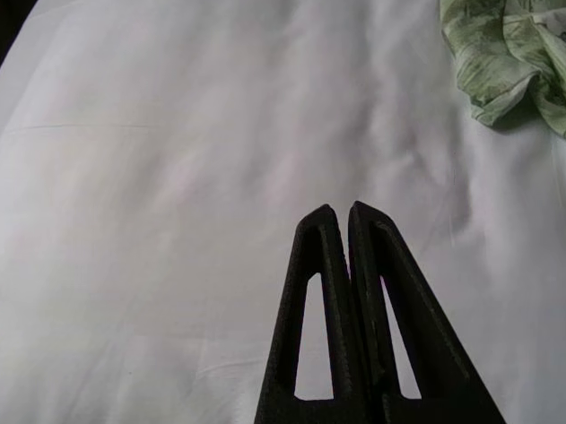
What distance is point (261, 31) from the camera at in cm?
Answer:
~45.8 cm.
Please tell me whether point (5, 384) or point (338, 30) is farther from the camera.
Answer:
Point (338, 30).
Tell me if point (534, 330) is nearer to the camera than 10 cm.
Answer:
Nope.
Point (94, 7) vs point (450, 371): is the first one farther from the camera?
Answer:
Yep.
